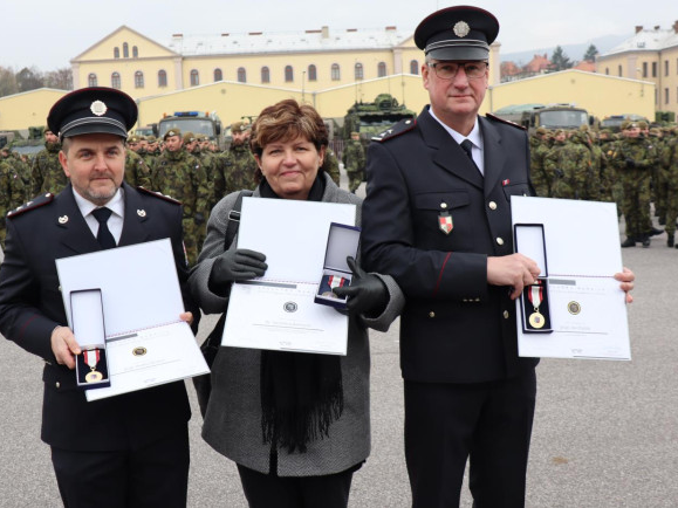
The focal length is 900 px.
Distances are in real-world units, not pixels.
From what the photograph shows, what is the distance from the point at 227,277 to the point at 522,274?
92 centimetres

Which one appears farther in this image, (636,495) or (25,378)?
(25,378)

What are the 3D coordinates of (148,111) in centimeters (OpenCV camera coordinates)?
(-1275, -951, 5936)

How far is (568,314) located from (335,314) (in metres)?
0.74

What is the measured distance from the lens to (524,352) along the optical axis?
2837mm

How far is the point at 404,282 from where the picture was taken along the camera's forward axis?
2875mm

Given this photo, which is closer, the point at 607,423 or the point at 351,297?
the point at 351,297

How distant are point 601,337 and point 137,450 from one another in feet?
5.05

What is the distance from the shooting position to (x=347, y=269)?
2.81m

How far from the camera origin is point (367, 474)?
16.0 ft

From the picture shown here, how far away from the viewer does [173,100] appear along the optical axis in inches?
2335

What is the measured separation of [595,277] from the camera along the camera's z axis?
288 cm

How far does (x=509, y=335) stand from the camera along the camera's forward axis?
3005 millimetres

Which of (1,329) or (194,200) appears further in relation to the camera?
(194,200)

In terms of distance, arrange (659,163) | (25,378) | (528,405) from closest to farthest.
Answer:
(528,405) → (25,378) → (659,163)

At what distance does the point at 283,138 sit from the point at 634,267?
428 inches

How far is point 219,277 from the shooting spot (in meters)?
2.79

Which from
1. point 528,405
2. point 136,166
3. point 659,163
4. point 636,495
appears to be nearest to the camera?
point 528,405

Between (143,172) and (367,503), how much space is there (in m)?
9.03

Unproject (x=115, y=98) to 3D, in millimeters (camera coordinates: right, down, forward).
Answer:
(-743, -516, 2948)

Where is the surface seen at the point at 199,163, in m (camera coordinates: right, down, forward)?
(-2.17, -1.41, 13.85)

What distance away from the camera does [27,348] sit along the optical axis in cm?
279

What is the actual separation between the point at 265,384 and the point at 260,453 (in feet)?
0.77
